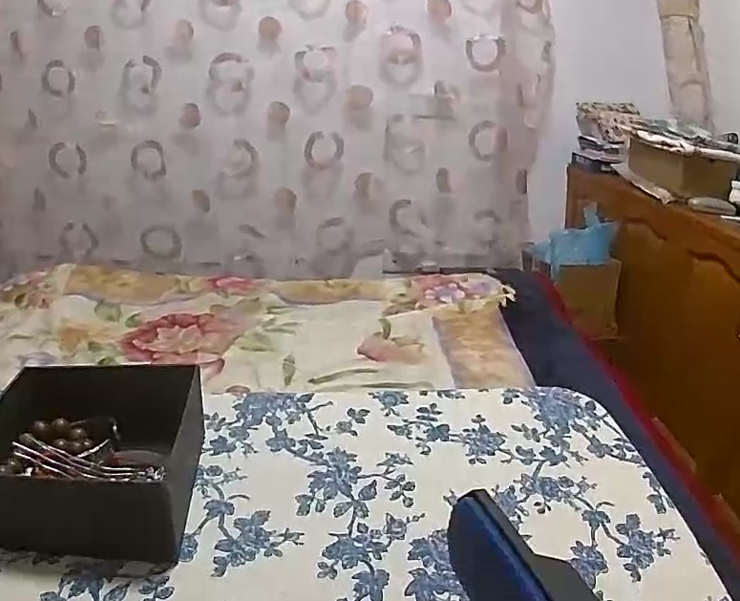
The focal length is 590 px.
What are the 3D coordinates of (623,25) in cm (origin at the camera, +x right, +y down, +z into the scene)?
(109.8, -109.1, 206.2)

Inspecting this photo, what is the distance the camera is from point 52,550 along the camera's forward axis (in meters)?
0.267

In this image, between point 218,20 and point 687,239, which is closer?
point 687,239

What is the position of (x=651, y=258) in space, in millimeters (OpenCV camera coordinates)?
(893, -137, 1691)

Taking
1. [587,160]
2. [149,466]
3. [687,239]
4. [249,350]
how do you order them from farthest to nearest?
[587,160] → [687,239] → [249,350] → [149,466]

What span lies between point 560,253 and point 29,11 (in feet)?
6.864

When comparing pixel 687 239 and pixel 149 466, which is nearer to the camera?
pixel 149 466

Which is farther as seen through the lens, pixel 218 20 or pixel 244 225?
pixel 244 225

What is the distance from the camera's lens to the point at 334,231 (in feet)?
7.299

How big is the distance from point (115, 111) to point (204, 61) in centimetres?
38.4

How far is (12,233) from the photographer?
2042 mm

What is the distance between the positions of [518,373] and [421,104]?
129.8 cm

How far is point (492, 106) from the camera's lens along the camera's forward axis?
2.100 meters

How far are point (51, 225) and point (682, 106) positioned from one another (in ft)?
7.991

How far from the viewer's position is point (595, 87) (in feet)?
7.048

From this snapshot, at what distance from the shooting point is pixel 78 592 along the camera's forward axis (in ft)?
0.811

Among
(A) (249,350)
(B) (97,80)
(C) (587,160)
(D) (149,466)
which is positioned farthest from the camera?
(C) (587,160)

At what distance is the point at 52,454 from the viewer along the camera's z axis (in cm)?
31.3

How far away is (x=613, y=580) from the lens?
0.279m

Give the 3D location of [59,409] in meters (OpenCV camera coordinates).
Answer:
(-0.214, 0.076, 0.364)

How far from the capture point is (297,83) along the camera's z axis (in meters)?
2.025

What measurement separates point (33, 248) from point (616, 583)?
235.6cm

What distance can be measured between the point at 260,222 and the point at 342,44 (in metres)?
0.737
